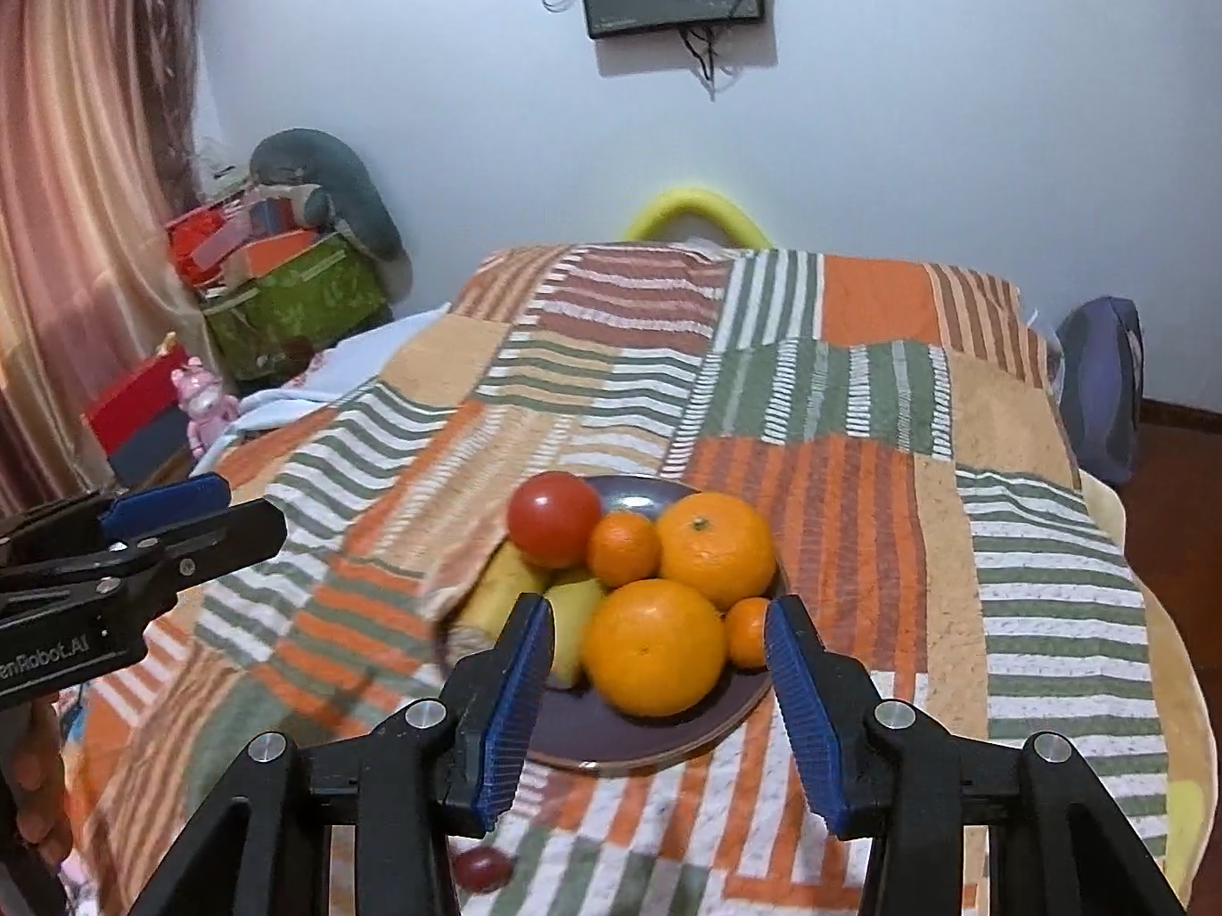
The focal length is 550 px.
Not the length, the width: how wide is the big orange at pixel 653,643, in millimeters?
Probably around 63 millimeters.
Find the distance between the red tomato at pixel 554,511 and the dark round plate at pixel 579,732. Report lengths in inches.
Approximately 4.2 inches.
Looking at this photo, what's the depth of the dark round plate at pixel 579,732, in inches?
About 9.3 inches from the camera.
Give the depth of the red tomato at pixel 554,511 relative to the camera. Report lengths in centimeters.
Estimated at 25.6 centimeters.
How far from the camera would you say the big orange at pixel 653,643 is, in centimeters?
It's 22.5 centimeters away.
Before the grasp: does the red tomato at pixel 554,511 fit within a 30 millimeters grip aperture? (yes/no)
No.
